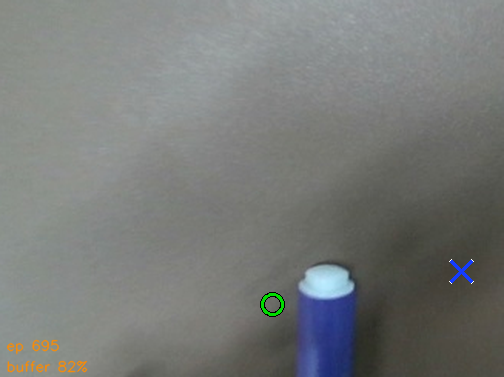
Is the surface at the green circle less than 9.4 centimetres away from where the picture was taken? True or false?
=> False
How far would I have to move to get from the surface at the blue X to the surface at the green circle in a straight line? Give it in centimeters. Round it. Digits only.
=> 5
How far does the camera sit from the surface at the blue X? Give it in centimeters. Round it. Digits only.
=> 16
